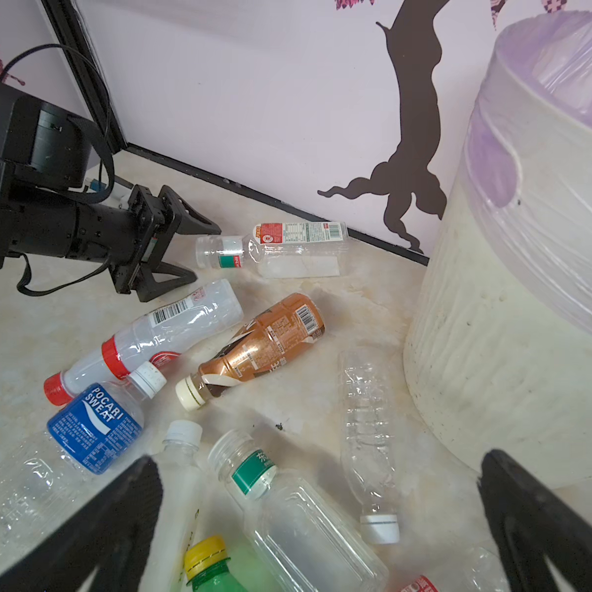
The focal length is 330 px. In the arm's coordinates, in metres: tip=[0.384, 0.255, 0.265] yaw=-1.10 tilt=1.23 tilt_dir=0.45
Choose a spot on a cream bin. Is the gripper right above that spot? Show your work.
Cream bin: pixel (577, 333)
Going straight down, the gripper lands at: (305, 564)
Offset right in the image ≈ 0.133 m
Offset up in the image ≈ 0.067 m
Image right, in the arm's axes = (cos(yaw), sin(yaw)) = (cos(-1.10), sin(-1.10)) = (0.454, -0.891)
Image up, in the arm's axes = (-sin(yaw), cos(yaw)) = (0.891, 0.454)
Move = offset right * image right + offset up * image up = 0.133 * (0.454, -0.891) + 0.067 * (0.891, 0.454) = (0.120, -0.088) m
Target = tip + move = (0.384, 0.255) + (0.120, -0.088) = (0.504, 0.167) m
Length of the move = sqrt(0.120^2 + (-0.088)^2) = 0.149 m
Lined up (within 0.02 m)? 0.149 >= 0.02, so no
